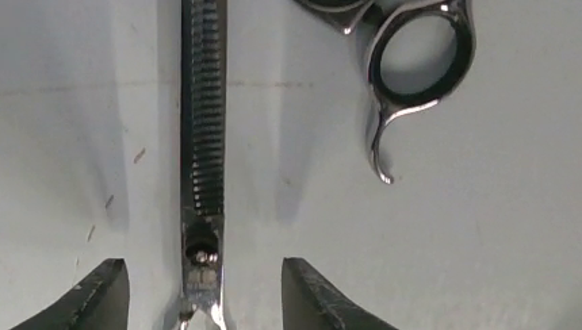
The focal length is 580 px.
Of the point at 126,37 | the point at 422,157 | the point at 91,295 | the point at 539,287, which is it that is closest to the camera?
the point at 91,295

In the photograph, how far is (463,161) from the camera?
0.16 metres

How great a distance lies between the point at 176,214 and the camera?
0.503 feet

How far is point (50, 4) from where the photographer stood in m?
0.13

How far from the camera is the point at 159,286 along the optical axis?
0.529ft

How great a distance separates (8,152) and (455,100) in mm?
112

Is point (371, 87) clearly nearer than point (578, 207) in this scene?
Yes

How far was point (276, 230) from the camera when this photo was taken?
0.525 ft

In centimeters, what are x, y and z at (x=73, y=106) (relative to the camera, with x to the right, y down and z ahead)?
(-5.3, -1.4, 13.7)

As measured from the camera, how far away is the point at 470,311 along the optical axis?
182mm

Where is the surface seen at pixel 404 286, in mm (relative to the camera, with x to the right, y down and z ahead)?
(32, 35, 174)

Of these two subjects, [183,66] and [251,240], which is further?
[251,240]

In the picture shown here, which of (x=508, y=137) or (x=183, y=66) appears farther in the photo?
(x=508, y=137)

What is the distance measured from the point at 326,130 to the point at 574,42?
0.06 m

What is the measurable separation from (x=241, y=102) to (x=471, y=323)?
10.1 cm

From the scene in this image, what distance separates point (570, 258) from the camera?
17.9cm

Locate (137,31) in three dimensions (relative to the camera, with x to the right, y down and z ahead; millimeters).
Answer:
(-36, -31, 132)

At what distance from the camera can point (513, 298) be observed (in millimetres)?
182

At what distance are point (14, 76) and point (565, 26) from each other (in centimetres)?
13.1

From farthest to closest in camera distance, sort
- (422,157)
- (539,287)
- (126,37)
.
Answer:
(539,287) → (422,157) → (126,37)

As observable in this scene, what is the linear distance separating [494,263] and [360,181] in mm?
50

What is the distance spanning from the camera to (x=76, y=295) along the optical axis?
0.11 meters

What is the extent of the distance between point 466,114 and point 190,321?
0.10 m
